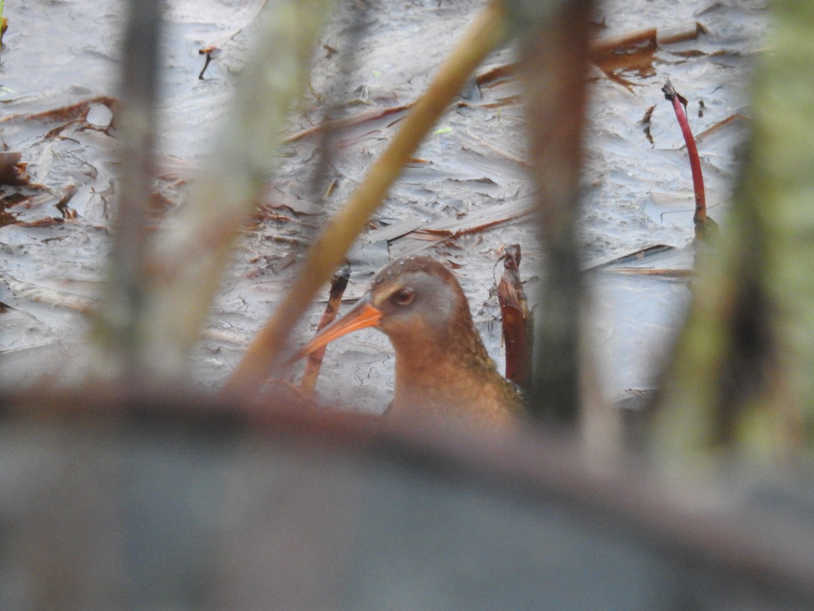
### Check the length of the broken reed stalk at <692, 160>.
Roughly 62 mm.

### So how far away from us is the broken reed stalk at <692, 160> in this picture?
Looks like 599 mm.

